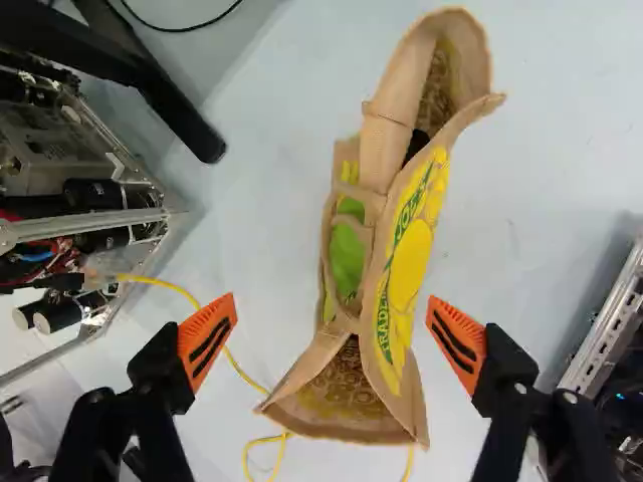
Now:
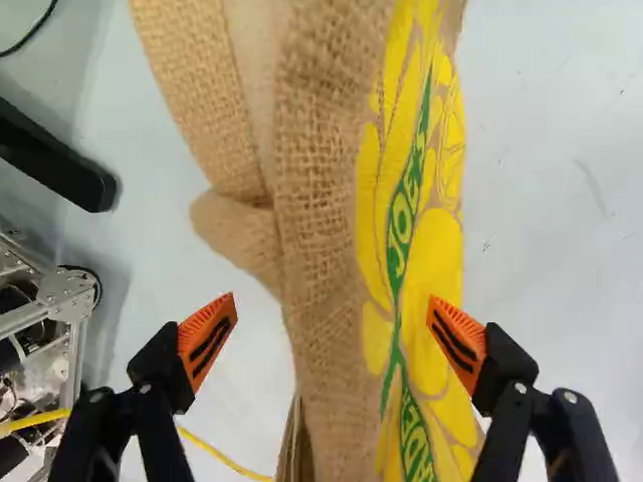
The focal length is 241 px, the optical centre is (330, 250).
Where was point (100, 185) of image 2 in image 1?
[218, 144]
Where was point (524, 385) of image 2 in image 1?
on the gripper
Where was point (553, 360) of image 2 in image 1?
hidden
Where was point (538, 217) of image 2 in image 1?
[477, 245]
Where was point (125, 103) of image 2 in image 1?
[250, 100]
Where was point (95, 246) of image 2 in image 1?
[189, 183]
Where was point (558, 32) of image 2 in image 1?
[514, 147]
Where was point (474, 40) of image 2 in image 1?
[468, 138]
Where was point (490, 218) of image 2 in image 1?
[451, 238]
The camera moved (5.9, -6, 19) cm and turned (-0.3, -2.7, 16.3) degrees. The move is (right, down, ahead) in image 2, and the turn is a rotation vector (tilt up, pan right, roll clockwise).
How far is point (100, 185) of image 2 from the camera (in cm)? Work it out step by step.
Same point in image 1: (218, 144)
Lens distortion: small
With the camera's turn undone = (218, 144) rotated by (0.3, 2.7, -16.3) degrees = (207, 178)
Parallax in x = 207 - 100 = 107 px
Pixels from centre = 207 - 330 = -123 px
Depth = (focal length * move right - pixels from centre * move ahead) / parallax = (241 * 5.9 - (-123) * 19) / 107 = (1421.9 - (-2337)) / 107 = 3758.9 / 107 = 35.1 cm
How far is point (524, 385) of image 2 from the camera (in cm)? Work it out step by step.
Same point in image 1: it moves with the camera, so can't triangulate
Estimated depth ~ 10.9 cm
